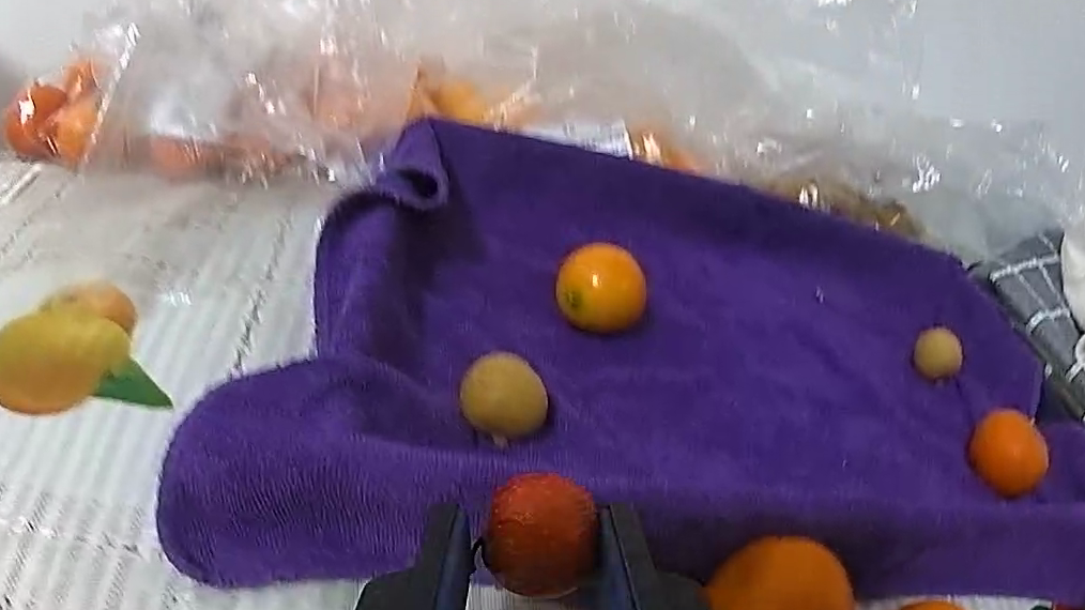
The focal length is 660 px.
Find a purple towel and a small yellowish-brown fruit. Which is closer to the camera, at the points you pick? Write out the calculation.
Purple towel: pixel (764, 401), depth ≈ 24.4 cm
Small yellowish-brown fruit: pixel (502, 396), depth ≈ 19.0 cm
Depths: 19.0 < 24.4
Closer: small yellowish-brown fruit
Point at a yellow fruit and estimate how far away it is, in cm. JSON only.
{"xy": [45, 362], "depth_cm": 17.7}
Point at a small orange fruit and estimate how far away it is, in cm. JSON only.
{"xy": [782, 590], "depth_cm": 14.0}
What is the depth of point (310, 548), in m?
0.148
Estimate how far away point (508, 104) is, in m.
0.313
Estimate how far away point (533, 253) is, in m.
0.285
